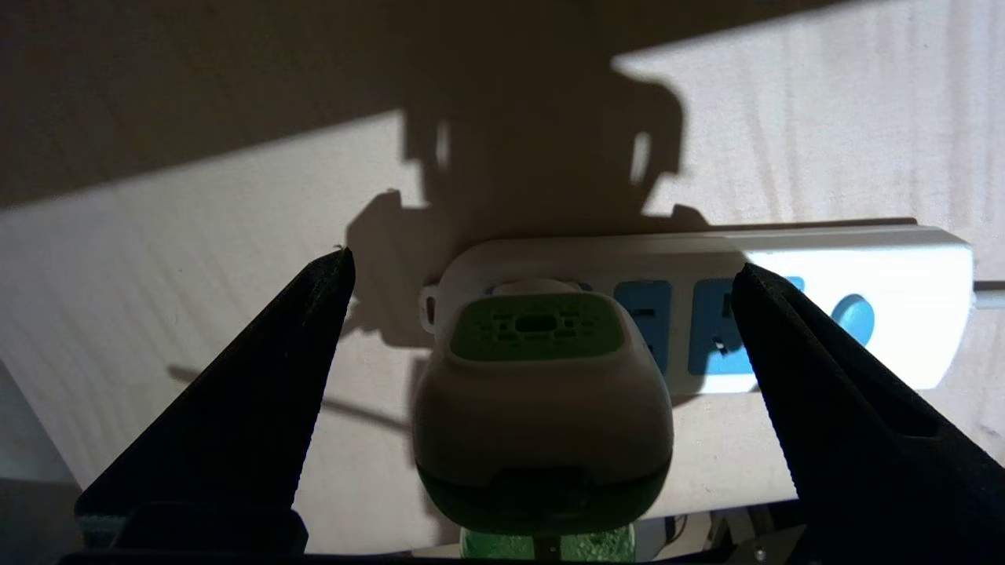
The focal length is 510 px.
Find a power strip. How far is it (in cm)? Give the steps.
Pixel: (863, 313)
Endpoints: (695, 233), (699, 393)
Size in pixels = sqrt((699 - 695)^2 + (393 - 233)^2) = 160 px
Actual size: about 5.5 cm
Depth = focal length * actual size / size in pixels = 510 * 5.5 / 160 = 17.5 cm
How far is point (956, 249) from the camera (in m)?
0.16
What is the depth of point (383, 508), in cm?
23.4
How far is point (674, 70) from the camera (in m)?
0.16
